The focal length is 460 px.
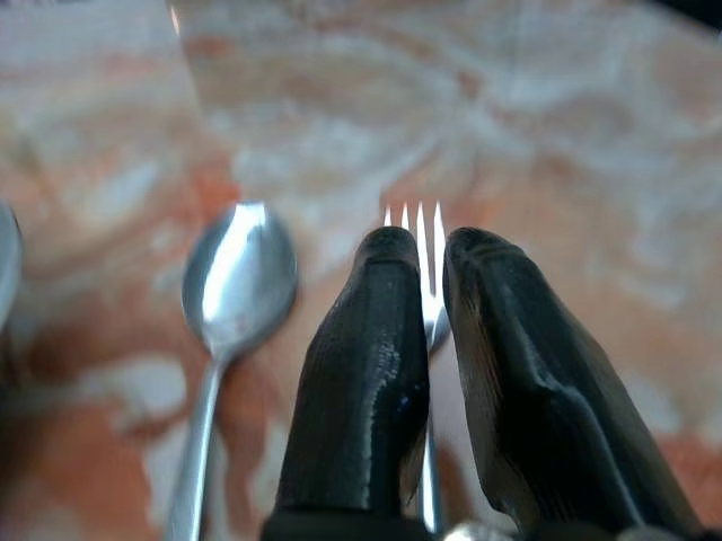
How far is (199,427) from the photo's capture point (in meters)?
0.12

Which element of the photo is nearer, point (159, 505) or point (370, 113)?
point (159, 505)

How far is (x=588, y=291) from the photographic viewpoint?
0.15 metres

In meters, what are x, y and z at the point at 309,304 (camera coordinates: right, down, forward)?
(-0.018, 0.013, 0.153)

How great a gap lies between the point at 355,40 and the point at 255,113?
0.496ft

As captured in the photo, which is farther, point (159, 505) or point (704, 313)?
point (704, 313)

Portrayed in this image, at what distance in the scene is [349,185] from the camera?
0.700 feet

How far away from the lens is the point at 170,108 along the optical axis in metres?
0.30

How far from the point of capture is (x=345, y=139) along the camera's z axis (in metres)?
0.25

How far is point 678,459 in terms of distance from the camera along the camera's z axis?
4.47 inches

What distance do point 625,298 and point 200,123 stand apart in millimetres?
249

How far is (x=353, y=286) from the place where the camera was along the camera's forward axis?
7.6cm

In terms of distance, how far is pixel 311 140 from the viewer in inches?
9.90

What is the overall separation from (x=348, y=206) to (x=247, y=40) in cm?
28.7

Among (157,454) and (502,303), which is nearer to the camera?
(502,303)

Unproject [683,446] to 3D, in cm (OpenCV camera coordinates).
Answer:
(8.2, 4.6, 11.6)

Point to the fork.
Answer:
[421,231]

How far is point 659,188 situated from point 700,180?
0.065 feet
